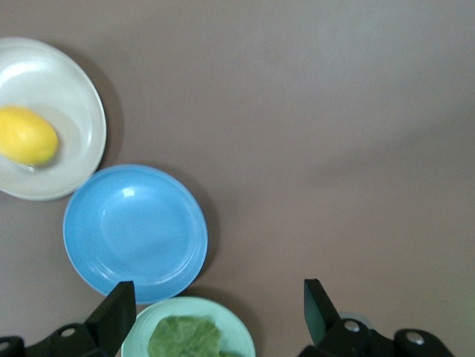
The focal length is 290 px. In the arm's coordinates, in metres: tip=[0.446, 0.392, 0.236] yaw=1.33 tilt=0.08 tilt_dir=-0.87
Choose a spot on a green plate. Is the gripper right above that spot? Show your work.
Green plate: at (236, 340)
Spot straight below the gripper: (237, 192)
Offset right in the picture ≈ -0.004 m
Offset up in the picture ≈ -0.222 m
Picture right, in the arm's axes = (cos(yaw), sin(yaw)) = (cos(1.33), sin(1.33)) = (0.238, 0.971)
Picture up, in the arm's axes = (-sin(yaw), cos(yaw)) = (-0.971, 0.238)
Move = offset right × picture right + offset up × picture up = -0.004 × (0.238, 0.971) + (-0.222) × (-0.971, 0.238) = (0.215, -0.057) m
Goal = tip + move = (0.446, 0.392) + (0.215, -0.057) = (0.661, 0.335) m
Length of the move = √(0.215² + (-0.057)²) = 0.222 m
Lined up (within 0.02 m)? 0.222 ≥ 0.02, so no
